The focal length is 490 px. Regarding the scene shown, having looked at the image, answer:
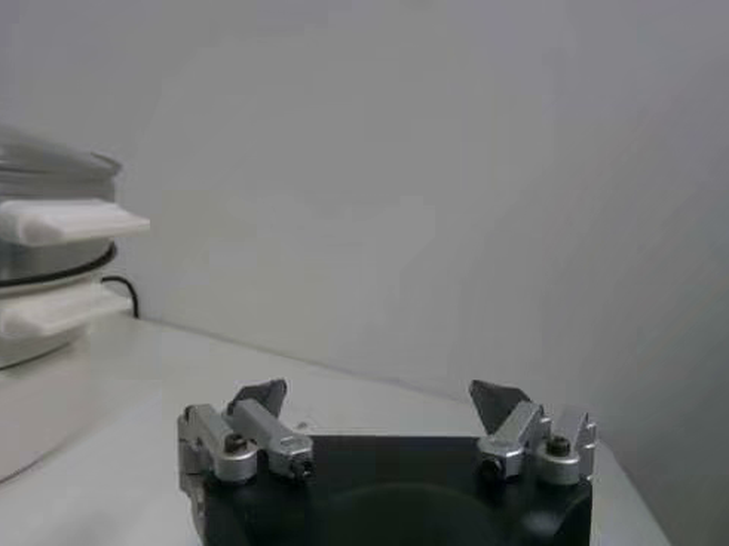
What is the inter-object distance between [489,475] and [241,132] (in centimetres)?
55.8

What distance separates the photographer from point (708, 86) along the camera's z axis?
1.685 ft

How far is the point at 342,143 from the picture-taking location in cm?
59.1

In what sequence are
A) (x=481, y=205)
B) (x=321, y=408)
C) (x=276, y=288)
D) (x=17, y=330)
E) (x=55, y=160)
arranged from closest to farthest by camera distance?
(x=17, y=330), (x=55, y=160), (x=321, y=408), (x=481, y=205), (x=276, y=288)

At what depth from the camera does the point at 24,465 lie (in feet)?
1.086

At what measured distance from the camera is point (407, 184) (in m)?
0.583

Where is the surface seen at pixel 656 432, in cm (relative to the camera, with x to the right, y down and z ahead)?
(35.0, 19.1, 58.8)

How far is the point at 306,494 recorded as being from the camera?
0.450 feet

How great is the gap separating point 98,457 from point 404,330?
359mm

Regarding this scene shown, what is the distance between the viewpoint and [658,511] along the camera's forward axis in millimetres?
609

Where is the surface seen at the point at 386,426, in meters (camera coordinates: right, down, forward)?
(0.023, 0.160, 0.510)

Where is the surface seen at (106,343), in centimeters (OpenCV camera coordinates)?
(-30.5, 8.3, 57.3)

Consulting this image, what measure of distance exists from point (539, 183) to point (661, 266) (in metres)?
0.165

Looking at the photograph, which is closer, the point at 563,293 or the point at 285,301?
the point at 563,293

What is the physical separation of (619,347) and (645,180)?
193 mm

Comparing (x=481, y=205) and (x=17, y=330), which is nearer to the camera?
(x=17, y=330)

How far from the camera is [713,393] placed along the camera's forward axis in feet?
1.875

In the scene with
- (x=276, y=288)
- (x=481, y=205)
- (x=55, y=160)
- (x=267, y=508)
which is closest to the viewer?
(x=267, y=508)

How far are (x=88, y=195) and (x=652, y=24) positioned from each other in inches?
21.92

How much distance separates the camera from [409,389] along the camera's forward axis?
61.2 centimetres

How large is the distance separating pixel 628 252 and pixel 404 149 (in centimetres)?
27.9

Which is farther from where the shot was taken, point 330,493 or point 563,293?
point 563,293

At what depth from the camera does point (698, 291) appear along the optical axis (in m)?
0.553
